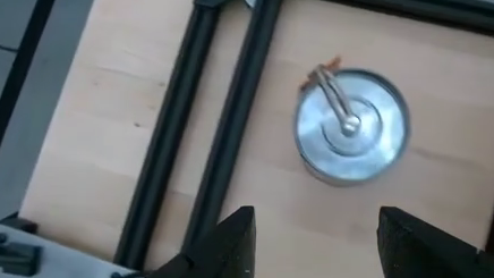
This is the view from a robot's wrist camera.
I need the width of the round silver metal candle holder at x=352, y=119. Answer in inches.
3.0

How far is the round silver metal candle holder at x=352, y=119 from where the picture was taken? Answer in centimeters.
23.8

